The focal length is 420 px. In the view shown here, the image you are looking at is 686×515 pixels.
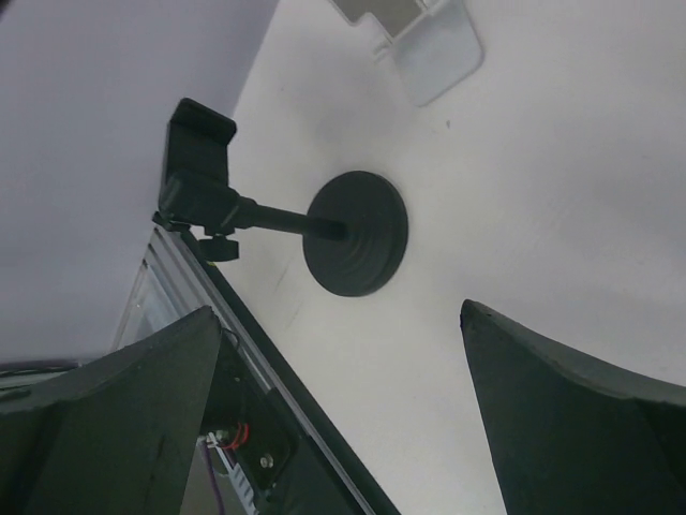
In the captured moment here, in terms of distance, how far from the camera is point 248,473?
43.9 centimetres

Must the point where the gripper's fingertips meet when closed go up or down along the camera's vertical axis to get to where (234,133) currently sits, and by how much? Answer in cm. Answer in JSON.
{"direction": "up", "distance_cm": 9.7}

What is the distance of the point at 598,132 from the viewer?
255 mm

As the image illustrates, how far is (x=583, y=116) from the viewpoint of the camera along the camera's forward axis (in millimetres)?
262

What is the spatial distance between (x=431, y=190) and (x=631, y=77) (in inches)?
5.61

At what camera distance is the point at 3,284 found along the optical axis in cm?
54.9

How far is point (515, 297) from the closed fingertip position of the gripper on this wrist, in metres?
0.177

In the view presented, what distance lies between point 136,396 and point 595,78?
0.984 ft

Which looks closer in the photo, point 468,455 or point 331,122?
point 468,455

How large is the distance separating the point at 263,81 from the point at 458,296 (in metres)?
0.350

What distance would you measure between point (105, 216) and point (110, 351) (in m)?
0.268

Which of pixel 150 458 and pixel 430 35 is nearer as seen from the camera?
pixel 150 458

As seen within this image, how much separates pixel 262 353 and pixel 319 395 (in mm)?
95

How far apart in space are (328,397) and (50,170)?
1.427 feet

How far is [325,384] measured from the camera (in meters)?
0.391

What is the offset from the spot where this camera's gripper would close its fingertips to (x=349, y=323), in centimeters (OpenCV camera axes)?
(0.6, 3.7, 22.7)

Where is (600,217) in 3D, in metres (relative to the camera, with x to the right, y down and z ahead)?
(0.156, -0.028, 0.252)

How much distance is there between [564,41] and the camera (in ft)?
0.893

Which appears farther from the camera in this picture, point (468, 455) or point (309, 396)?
point (309, 396)

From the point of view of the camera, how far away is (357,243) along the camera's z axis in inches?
13.96

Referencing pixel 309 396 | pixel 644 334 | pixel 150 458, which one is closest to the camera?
pixel 150 458

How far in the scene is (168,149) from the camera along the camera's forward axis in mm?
220

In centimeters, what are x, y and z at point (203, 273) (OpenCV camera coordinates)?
(-18.6, 1.3, 55.1)

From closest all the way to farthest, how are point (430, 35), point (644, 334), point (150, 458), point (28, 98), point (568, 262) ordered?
point (150, 458) → point (644, 334) → point (568, 262) → point (430, 35) → point (28, 98)

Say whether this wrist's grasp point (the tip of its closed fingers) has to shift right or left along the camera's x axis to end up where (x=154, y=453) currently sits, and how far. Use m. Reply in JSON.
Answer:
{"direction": "left", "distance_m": 0.043}

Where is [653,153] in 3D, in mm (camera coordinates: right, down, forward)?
(177, -62, 237)

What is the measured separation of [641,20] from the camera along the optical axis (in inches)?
9.65
